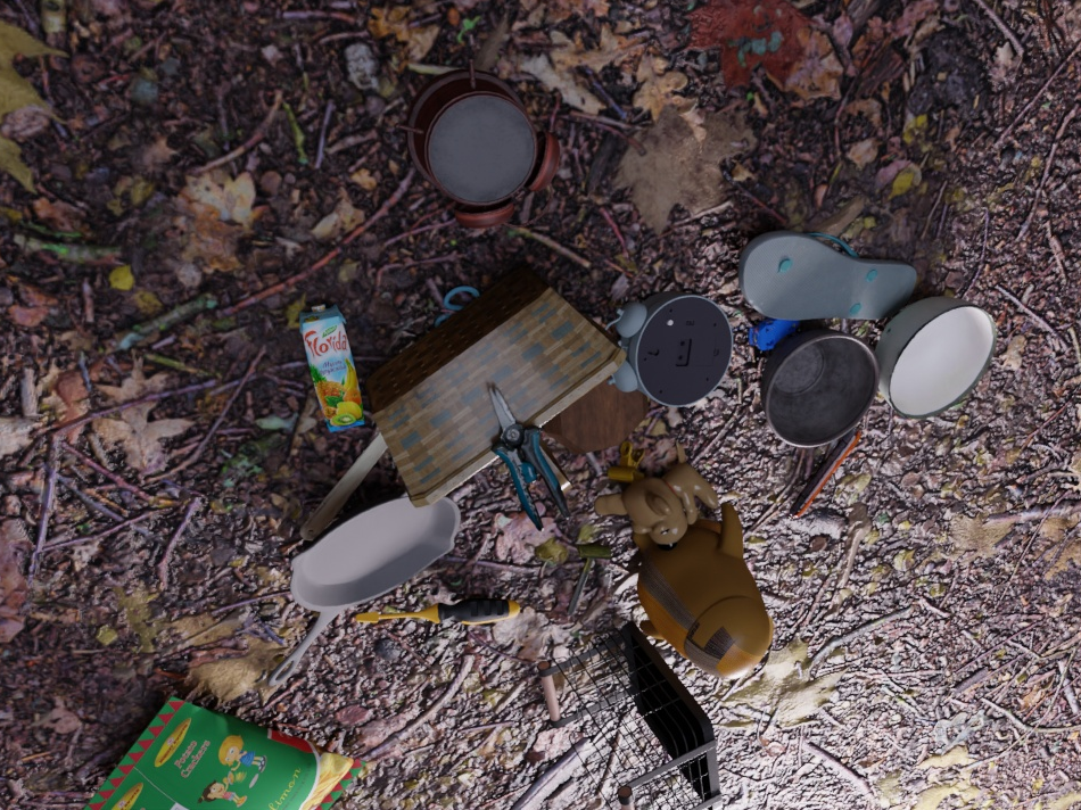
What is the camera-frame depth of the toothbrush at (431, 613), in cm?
121.7
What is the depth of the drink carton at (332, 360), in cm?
103.3
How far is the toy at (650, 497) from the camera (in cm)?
121.6
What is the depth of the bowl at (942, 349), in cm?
123.2
